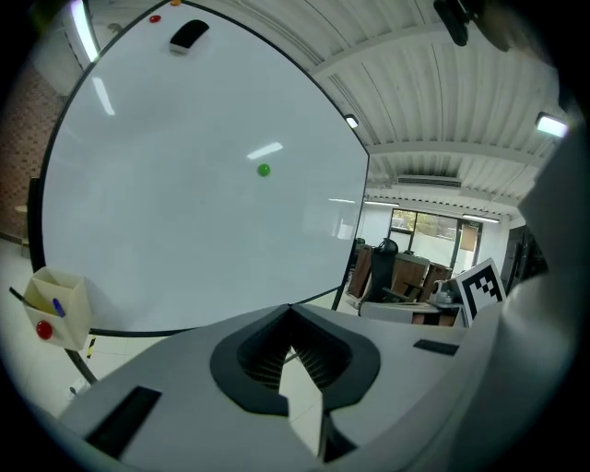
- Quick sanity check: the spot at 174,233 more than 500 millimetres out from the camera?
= Nope.
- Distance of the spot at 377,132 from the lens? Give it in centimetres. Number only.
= 185.6
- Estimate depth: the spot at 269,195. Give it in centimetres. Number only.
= 36.5
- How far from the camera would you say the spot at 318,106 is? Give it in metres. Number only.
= 0.415
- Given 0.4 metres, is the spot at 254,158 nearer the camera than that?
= Yep.
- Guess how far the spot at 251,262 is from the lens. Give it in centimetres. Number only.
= 36.6
